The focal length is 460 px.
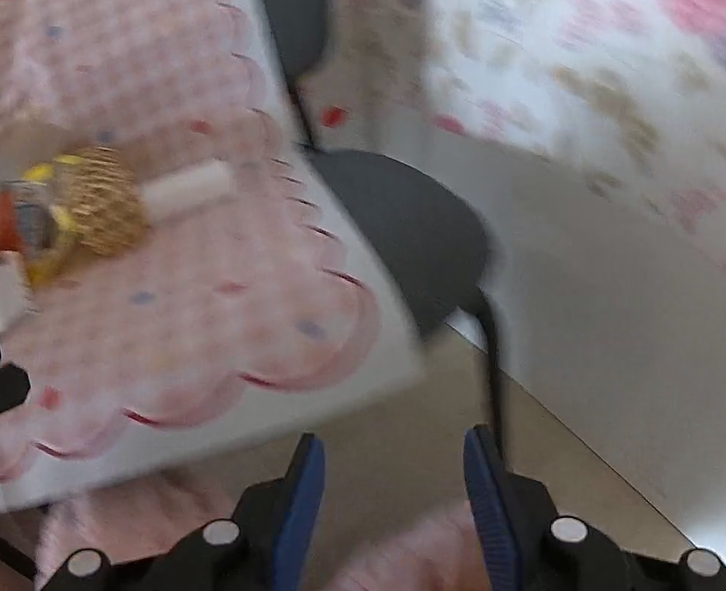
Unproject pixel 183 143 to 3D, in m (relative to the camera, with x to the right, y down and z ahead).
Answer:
(-0.217, -0.186, 0.509)

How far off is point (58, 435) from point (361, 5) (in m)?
0.816

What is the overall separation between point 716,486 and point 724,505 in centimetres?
3.5

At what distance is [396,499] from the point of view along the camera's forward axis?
2.152 feet

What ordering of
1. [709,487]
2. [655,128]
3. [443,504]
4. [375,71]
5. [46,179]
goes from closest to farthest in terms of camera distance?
[46,179] < [655,128] < [709,487] < [443,504] < [375,71]

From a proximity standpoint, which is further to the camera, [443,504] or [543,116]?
[443,504]

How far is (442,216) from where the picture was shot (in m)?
0.349

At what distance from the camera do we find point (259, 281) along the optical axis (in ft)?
1.043

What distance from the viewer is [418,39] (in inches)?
25.71

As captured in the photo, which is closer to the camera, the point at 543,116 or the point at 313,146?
the point at 543,116

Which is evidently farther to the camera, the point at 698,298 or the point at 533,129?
the point at 533,129

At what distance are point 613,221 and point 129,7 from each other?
0.624 m

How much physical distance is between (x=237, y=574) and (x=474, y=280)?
0.265 m

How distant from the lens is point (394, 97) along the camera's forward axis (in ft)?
2.551

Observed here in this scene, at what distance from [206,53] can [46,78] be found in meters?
0.198

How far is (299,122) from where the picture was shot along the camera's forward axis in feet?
1.800

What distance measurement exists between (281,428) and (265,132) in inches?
15.52

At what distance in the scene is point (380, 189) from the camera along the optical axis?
15.78 inches

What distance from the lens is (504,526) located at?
0.076 m

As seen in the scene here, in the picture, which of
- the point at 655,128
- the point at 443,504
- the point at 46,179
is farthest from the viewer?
the point at 443,504

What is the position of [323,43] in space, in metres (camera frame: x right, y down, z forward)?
(-0.051, -0.309, 0.505)

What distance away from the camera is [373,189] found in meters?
0.403

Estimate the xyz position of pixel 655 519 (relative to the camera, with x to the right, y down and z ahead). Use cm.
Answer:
(45.0, 33.8, 54.7)
